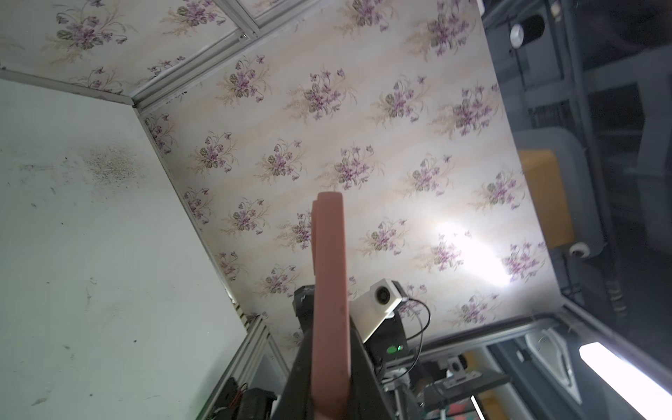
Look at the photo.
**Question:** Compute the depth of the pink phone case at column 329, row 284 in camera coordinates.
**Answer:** about 7.8 centimeters

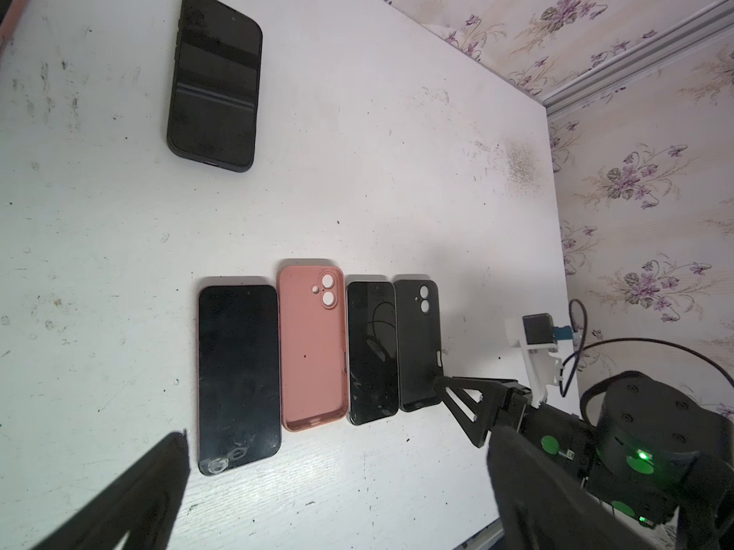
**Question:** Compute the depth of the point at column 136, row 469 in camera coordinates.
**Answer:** about 7.2 centimeters

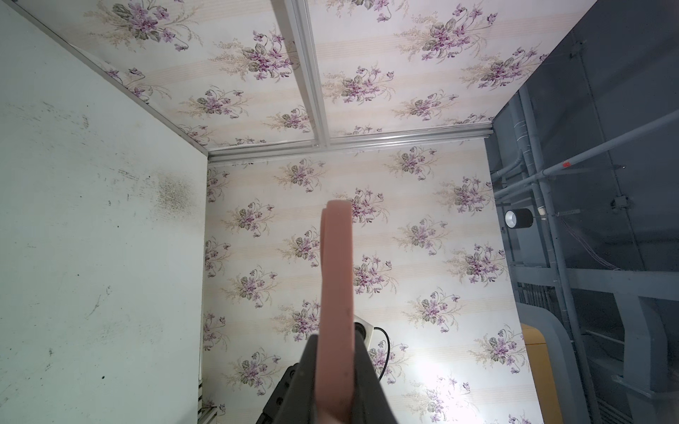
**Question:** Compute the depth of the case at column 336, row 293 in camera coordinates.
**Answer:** about 7.8 centimeters

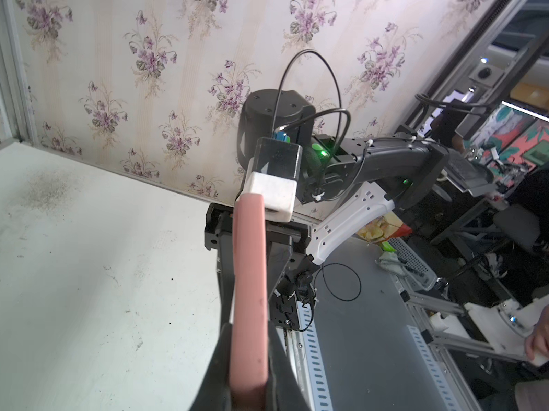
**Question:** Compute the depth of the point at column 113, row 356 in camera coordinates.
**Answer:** about 35.5 centimeters

